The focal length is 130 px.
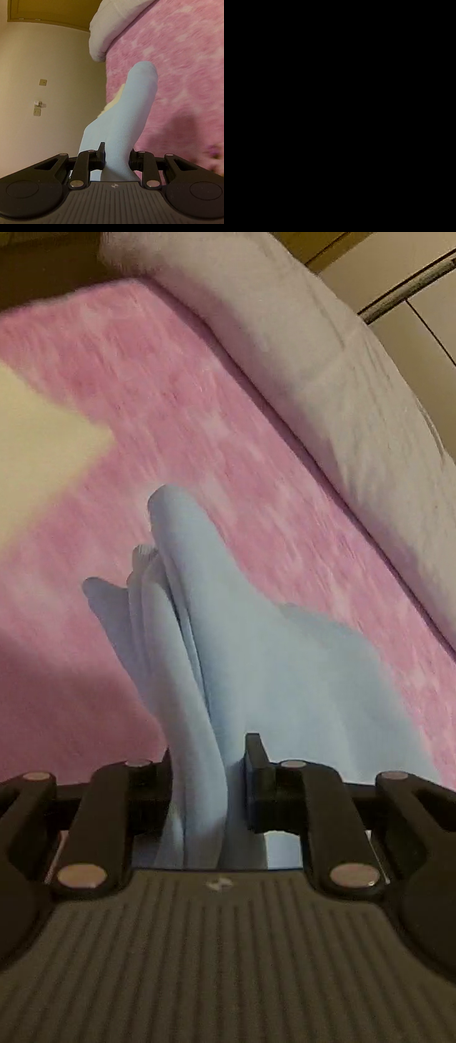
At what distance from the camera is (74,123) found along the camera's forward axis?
1.536 metres

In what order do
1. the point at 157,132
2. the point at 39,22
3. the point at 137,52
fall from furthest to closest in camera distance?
1. the point at 39,22
2. the point at 137,52
3. the point at 157,132

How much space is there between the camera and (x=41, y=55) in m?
1.527

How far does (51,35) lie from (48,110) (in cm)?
128.6

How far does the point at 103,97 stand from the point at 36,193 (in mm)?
1821

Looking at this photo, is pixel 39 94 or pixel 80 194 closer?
pixel 80 194

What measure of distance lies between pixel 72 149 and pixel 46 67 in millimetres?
1153

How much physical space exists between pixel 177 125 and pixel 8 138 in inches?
63.33

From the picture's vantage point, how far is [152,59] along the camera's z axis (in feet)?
1.588

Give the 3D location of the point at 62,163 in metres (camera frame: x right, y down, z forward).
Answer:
(-0.033, 0.034, 0.076)

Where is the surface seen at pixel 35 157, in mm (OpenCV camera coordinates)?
(-880, 504, 1205)

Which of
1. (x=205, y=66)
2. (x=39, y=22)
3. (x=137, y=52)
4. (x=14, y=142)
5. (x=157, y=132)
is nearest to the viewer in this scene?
(x=205, y=66)

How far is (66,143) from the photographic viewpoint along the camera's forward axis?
1.422 metres

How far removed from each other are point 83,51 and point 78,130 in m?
1.283

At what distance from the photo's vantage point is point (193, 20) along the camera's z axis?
0.956 ft

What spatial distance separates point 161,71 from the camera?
437mm

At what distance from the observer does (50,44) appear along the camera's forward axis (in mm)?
1640

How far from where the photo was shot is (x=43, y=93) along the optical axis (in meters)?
1.446

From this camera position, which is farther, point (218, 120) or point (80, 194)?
point (218, 120)

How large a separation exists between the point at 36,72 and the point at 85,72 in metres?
0.717

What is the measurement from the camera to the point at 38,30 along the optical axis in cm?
153.2

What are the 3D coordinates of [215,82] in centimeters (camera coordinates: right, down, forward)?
(27.1, -8.1, 24.9)

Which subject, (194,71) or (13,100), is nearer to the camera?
(194,71)
